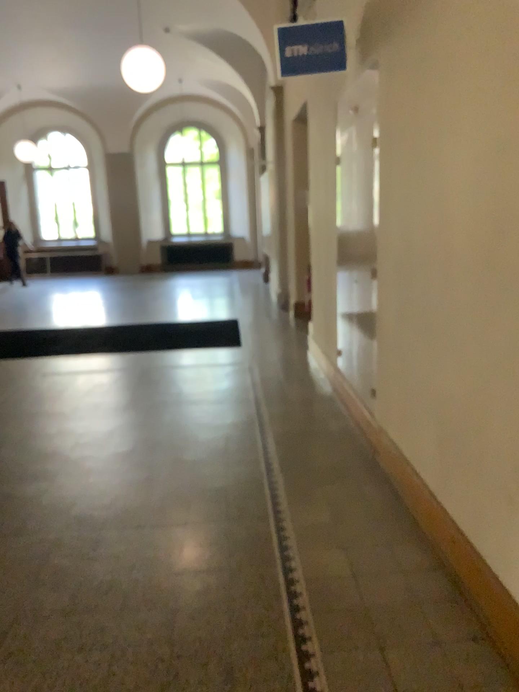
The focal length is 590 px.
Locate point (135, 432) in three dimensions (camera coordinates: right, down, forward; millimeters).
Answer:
(-850, 649, 4047)

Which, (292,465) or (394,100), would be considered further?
(292,465)

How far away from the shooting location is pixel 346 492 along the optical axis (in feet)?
10.0

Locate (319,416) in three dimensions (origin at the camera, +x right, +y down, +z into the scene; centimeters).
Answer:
(44, 56, 425)

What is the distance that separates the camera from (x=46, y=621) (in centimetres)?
216

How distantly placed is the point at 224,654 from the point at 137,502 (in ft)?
3.97

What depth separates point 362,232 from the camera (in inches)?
147

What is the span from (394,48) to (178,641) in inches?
105

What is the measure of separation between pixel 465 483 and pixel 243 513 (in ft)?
3.77

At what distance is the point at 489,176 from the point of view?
6.00 feet

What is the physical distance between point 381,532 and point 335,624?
66 cm

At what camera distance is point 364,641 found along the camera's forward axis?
1989 mm

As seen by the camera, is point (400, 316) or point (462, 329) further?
point (400, 316)

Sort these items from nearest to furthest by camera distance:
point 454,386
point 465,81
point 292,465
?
point 465,81 < point 454,386 < point 292,465

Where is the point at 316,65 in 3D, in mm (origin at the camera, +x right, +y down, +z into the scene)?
(349, -1646, 3531)

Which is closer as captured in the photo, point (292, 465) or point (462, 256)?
point (462, 256)

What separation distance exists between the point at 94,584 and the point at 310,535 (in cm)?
95

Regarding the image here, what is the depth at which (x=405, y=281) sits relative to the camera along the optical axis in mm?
2785

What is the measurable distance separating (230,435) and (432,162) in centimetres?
228

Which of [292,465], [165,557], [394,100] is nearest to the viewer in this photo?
[165,557]

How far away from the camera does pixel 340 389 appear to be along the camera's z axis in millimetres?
4363

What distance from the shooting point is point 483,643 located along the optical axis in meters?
1.96

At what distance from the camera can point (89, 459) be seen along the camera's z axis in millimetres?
3605
